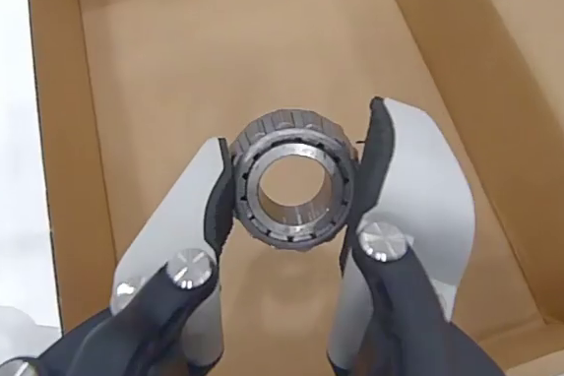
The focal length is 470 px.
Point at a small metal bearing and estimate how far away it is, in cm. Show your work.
Location: (283, 132)
Opposite edges: (293, 109), (293, 249)
Size in the image = 249 - 109 = 140 px
Actual size ~ 3.9 cm
Depth = focal length * actual size / size in the image = 470 * 3.9 / 140 = 13.1 cm
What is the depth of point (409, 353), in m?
0.070
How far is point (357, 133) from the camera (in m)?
0.259
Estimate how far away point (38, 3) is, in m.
0.258
